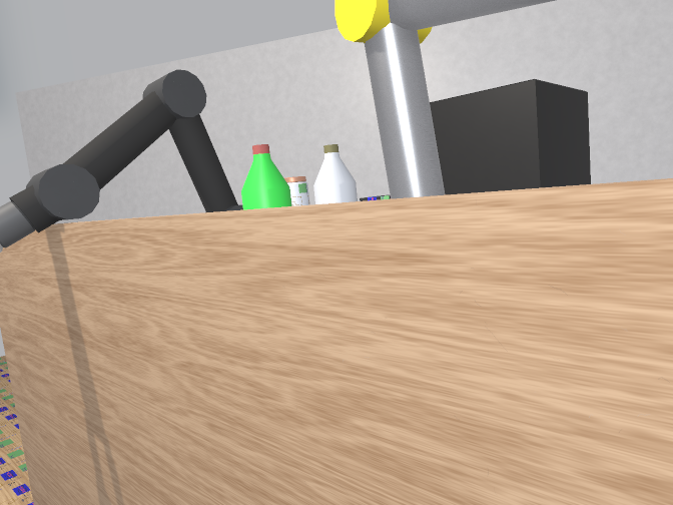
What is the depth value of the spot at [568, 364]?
Around 289 millimetres
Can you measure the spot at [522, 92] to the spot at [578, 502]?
Around 1721 millimetres
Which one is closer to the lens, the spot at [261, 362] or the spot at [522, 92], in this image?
The spot at [261, 362]
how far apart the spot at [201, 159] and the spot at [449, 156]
Around 1226 millimetres
